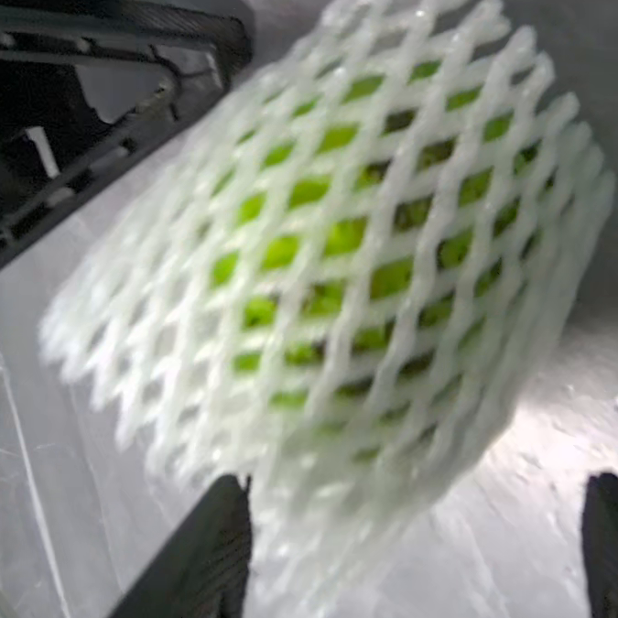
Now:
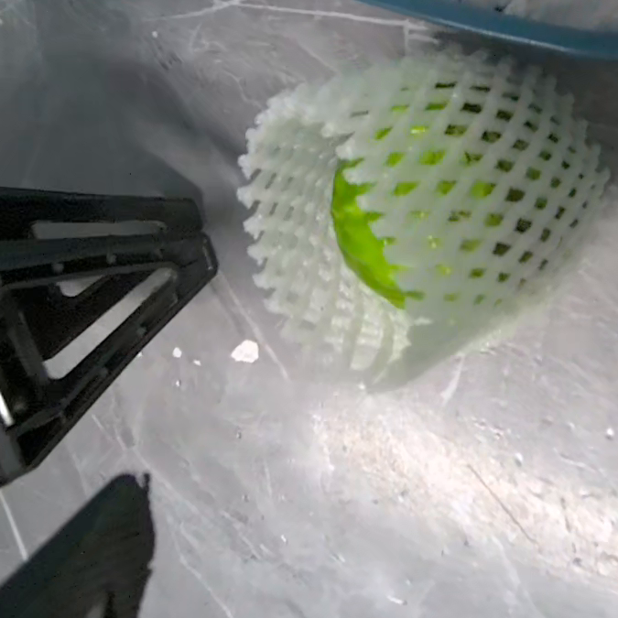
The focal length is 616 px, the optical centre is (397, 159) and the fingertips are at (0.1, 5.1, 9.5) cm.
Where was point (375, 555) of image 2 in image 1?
[335, 525]
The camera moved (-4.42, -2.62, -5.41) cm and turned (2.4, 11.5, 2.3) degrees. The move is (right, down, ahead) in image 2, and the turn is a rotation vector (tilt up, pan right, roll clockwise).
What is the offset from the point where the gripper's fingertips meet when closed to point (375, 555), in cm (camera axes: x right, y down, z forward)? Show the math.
Match in image 1: (335, 525)
Lens distortion: small
Without the rotation = (335, 525) rotated by (-2.4, -11.5, -2.3) degrees = (219, 581)
Disparity in x = 219 - 375 = -156 px
Pixels from centre = 219 - 397 = -178 px
Depth = (focal length · move right - pixels from centre · move ahead) / disparity = (616 · (-4.42) - (-178) · (-5.41)) / (-156) = (-2722.72 - 962.98) / (-156) = -3685.7 / (-156) = 23.6 cm
Right of the camera ≈ -0.9 cm
Down from the camera ≈ 14.2 cm
Offset = (right, down, depth) - fingertips = (-0.9, 14.2, 23.6) - (0.1, 5.1, 9.5) = (-1.0, 9.1, 14.1) cm
If I closed now, would that point be between the fingertips? no
